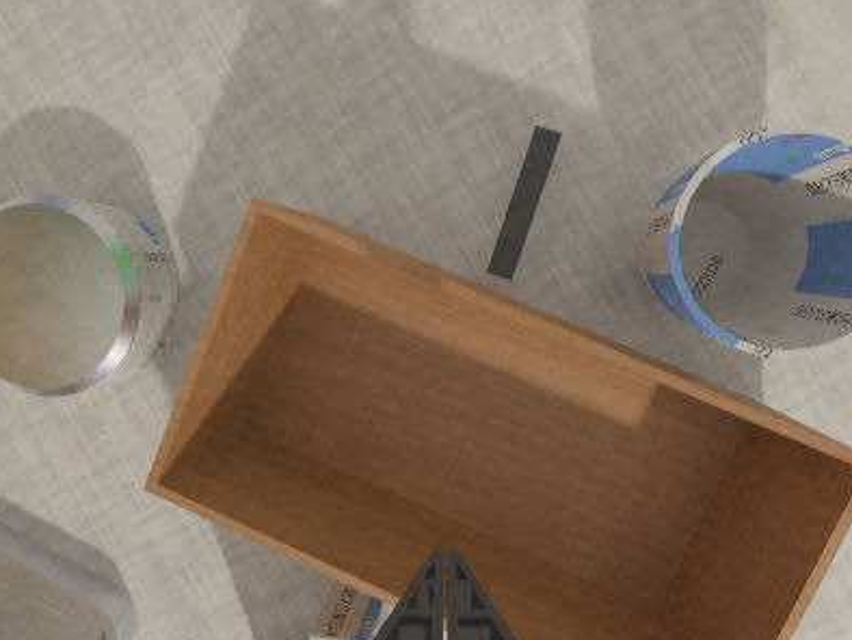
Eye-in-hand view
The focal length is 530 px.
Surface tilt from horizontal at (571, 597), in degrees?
90 deg
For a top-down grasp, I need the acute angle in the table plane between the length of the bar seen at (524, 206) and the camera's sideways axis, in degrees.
72 deg
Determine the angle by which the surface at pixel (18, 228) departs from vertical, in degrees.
90 deg
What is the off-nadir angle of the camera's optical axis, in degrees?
9 deg
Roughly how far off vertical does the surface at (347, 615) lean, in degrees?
0 deg
